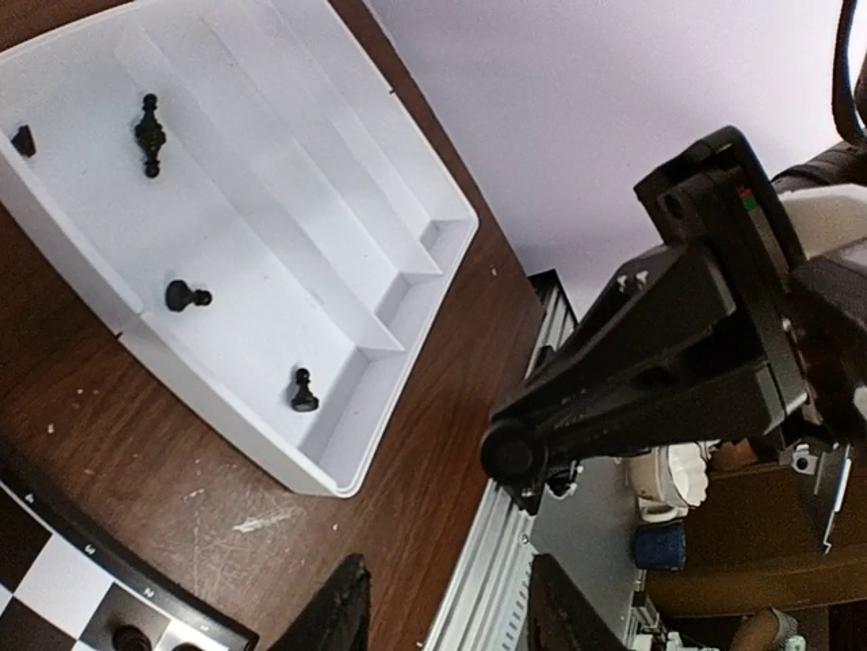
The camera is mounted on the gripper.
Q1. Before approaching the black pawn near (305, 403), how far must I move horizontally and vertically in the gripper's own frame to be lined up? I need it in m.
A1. 0.081 meters to the left, 0.047 meters down

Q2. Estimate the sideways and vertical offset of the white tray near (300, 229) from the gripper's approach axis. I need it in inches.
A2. 3.3 inches to the left, 1.7 inches up

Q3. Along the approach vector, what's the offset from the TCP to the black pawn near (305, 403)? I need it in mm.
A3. 145 millimeters

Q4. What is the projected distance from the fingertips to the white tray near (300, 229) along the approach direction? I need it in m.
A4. 0.176 meters

